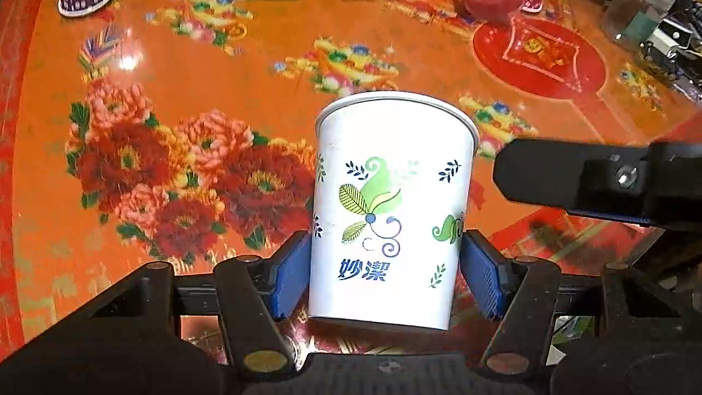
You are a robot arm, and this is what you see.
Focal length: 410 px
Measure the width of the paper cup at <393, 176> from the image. 5.2 cm
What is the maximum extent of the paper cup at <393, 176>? 7.4 cm
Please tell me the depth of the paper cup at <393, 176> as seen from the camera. 12.9 cm
